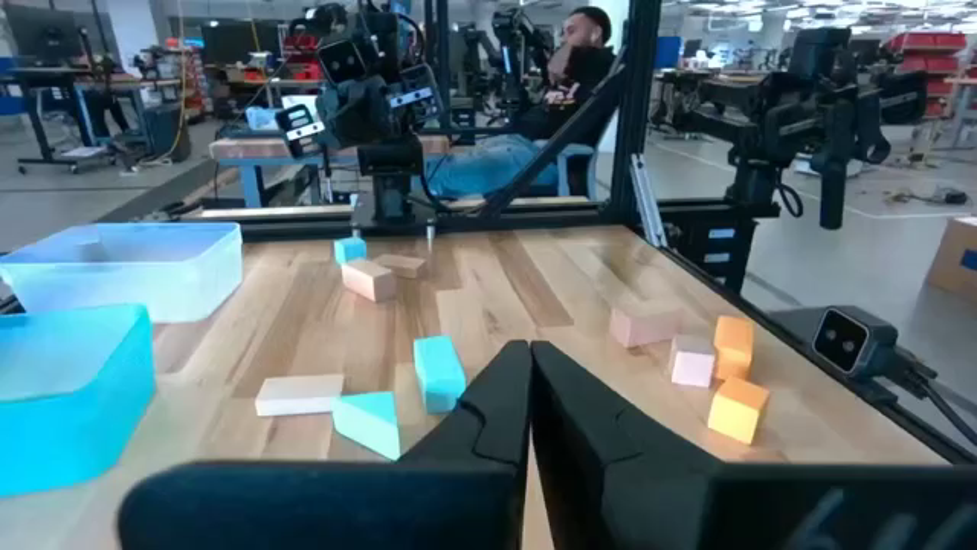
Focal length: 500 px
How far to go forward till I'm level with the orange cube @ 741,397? 19.6 cm
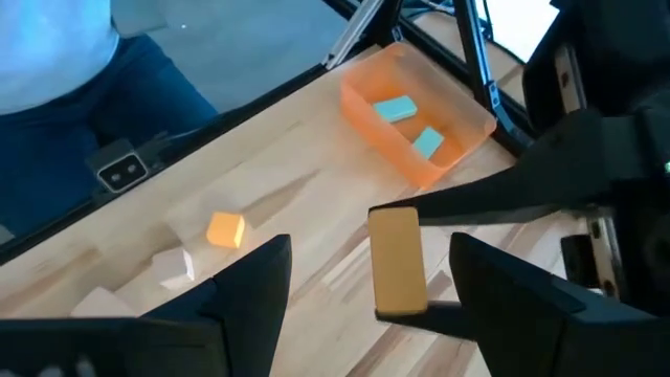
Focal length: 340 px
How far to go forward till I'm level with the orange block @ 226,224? 23.0 cm
